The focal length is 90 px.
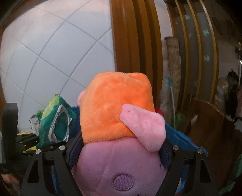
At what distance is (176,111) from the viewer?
122.0 cm

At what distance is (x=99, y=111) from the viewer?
86 mm

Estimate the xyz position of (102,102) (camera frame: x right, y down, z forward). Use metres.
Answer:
(-0.016, 0.000, 0.090)

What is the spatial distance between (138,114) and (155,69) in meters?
0.888

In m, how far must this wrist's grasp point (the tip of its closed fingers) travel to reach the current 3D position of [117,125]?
0.052

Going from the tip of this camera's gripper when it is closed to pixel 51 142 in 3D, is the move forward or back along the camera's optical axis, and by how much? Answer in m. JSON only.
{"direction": "forward", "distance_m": 0.027}

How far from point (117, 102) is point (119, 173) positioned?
6.3 centimetres

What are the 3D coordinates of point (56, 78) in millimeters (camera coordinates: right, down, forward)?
(-575, -224, 696)

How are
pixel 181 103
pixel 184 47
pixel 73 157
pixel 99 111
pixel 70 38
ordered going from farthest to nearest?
pixel 181 103, pixel 184 47, pixel 70 38, pixel 99 111, pixel 73 157

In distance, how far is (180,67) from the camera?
867mm

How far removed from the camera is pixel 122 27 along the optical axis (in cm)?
60.5

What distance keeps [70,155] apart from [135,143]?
0.184 feet

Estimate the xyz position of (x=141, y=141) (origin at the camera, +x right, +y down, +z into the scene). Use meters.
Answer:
(0.019, 0.034, 0.074)

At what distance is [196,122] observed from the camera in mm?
702

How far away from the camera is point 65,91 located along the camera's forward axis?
77.1 centimetres

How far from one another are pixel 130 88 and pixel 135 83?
1.1cm

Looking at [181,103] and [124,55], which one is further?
[181,103]

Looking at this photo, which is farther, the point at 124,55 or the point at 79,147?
the point at 124,55

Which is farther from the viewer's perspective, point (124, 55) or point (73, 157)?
point (124, 55)

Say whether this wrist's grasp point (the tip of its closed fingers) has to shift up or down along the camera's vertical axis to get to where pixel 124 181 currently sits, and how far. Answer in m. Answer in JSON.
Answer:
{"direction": "down", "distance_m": 0.024}

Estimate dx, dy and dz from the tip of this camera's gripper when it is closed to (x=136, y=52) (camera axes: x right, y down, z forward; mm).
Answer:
(146, -464, 568)

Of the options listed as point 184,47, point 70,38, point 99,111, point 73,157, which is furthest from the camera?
point 184,47

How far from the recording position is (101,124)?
8.2cm

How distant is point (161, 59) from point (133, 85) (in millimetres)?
914

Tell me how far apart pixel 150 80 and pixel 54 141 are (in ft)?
2.889

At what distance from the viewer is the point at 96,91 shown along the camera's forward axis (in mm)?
97

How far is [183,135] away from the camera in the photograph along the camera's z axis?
22.6cm
